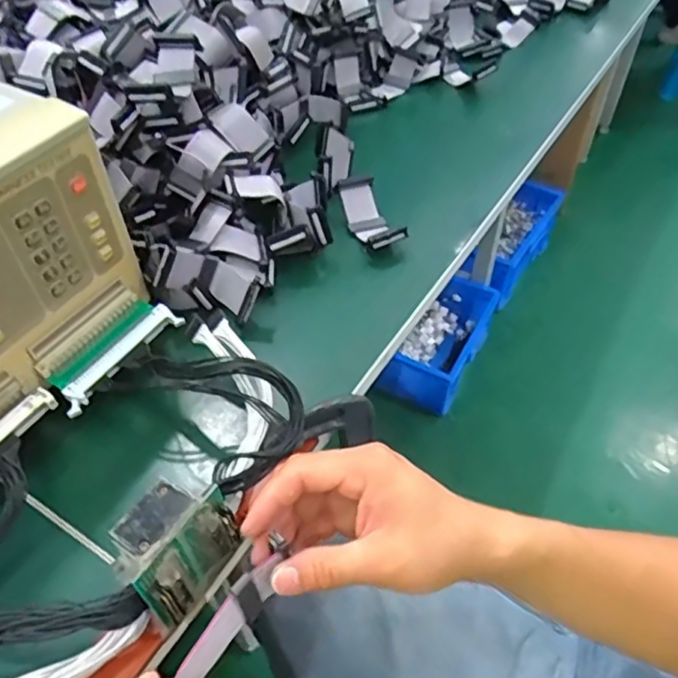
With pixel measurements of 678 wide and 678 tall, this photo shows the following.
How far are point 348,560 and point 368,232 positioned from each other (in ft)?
1.158

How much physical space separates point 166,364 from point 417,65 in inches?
22.48

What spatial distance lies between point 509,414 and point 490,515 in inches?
44.51

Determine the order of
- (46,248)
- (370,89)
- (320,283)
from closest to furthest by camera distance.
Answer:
1. (46,248)
2. (320,283)
3. (370,89)

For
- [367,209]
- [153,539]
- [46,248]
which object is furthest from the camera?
[367,209]

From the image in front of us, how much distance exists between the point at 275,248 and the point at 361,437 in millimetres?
192

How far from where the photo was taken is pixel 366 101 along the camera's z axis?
2.500 feet

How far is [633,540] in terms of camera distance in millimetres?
381

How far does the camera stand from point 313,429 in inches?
16.91

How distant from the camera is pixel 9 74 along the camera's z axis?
56.8 centimetres

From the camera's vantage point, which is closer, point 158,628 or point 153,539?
point 153,539

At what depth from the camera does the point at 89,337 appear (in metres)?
0.462

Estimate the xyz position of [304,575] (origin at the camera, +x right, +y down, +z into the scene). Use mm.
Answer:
(-18, 124, 314)

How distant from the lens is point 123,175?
51.9 centimetres

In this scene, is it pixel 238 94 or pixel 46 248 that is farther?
pixel 238 94

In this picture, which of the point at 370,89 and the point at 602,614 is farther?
the point at 370,89

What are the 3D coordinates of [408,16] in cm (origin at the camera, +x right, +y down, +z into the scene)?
(9.9, -45.6, 84.6)

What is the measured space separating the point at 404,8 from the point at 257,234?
0.498 m

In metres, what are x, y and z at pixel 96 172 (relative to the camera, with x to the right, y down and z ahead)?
(-0.167, -0.115, 0.413)

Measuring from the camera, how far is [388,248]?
22.66 inches

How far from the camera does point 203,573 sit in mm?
357

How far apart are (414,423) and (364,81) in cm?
79.7

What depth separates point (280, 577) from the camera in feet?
1.033
